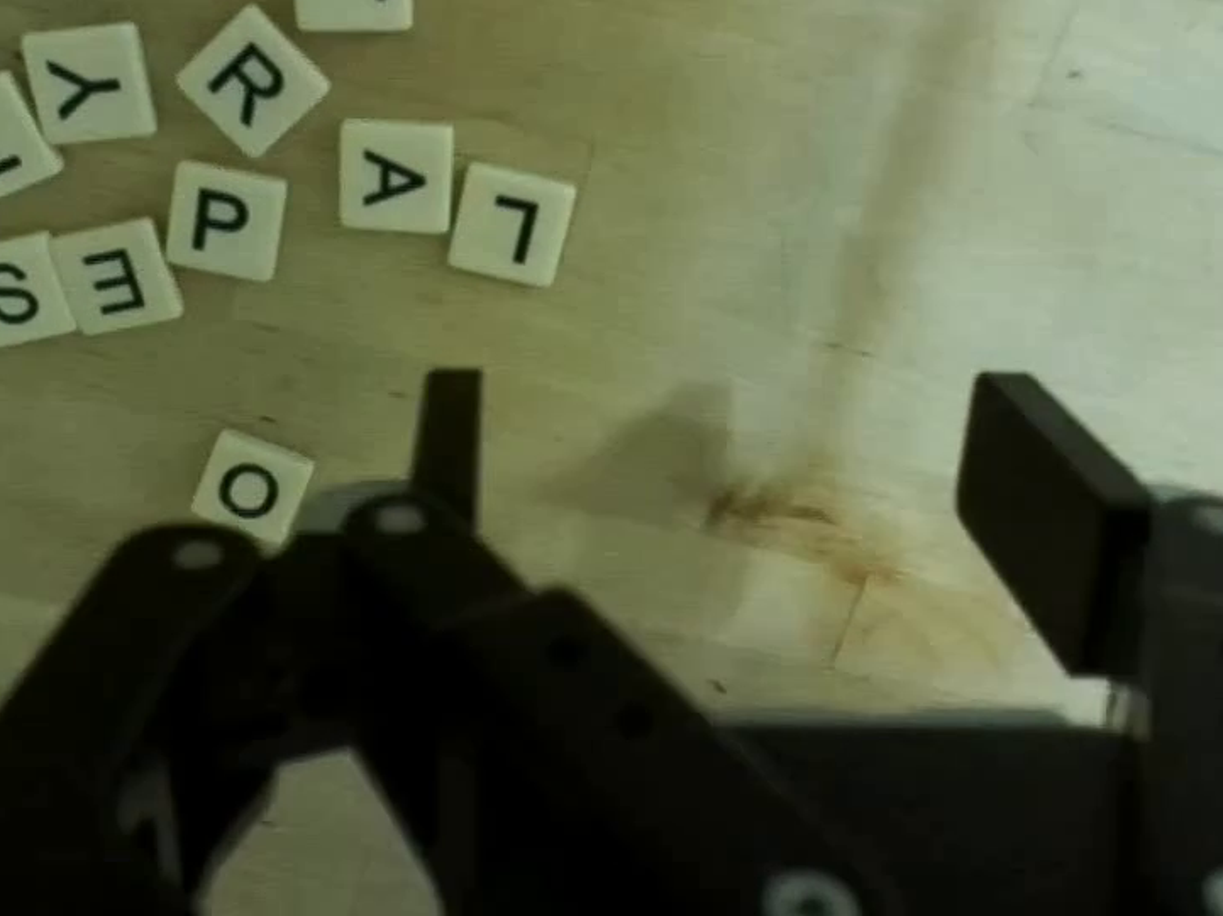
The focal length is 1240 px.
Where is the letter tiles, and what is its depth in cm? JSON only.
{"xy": [227, 220], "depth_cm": 21.4}
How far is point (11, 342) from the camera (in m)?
0.223
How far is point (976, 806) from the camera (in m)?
0.087
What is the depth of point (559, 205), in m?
0.215
